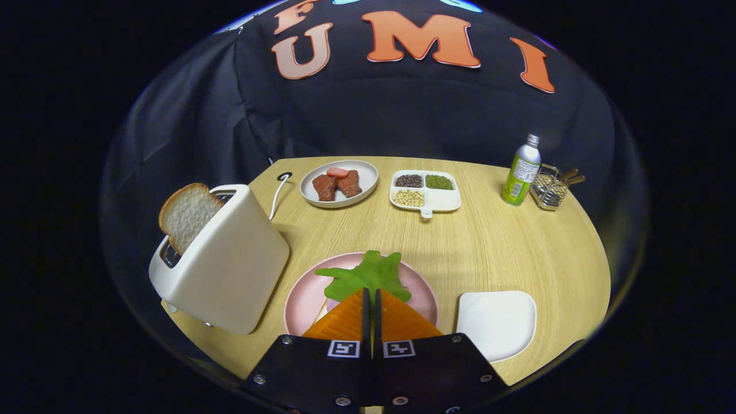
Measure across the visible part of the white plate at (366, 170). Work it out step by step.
True size ~ 20.0 cm
Edges: (301, 191), (377, 177)
Size in pixels = sqrt((377 - 301)**2 + (191 - 177)**2) = 77 px
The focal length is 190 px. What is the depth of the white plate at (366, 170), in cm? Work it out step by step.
Distance from the camera = focal length * true size / size in pixels = 190 * 20.0 / 77 = 49.4 cm
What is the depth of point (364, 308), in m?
0.109
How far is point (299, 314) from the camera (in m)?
0.208
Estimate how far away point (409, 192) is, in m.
0.414
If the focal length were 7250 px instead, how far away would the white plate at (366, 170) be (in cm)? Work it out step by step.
Distance from the camera = focal length * true size / size in pixels = 7250 * 20.0 / 77 = 1883.1 cm
